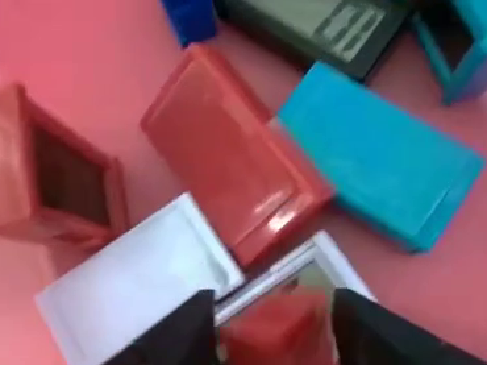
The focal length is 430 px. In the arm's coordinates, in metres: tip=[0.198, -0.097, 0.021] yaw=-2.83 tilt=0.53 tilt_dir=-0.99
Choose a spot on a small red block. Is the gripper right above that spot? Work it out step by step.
Small red block: at (267, 355)
Spot straight below the gripper: (280, 307)
Gap right in the picture: about -0.002 m
Gap up in the picture: about -0.011 m
Picture right, in the arm's axes = (cos(yaw), sin(yaw)) = (cos(-2.83), sin(-2.83)) = (-0.952, -0.307)
Picture up, in the arm's axes = (-sin(yaw), cos(yaw)) = (0.307, -0.952)
Move = gap right * picture right + gap up * picture up = -0.002 * (-0.952, -0.307) + (-0.011) * (0.307, -0.952) = (-0.001, 0.011) m
New position = tip + move = (0.198, -0.097) + (-0.001, 0.011) = (0.197, -0.086) m
Length of the move = sqrt((-0.001)^2 + 0.011^2) = 0.011 m
Lined up (within 0.02 m)? 0.011 < 0.02, so yes
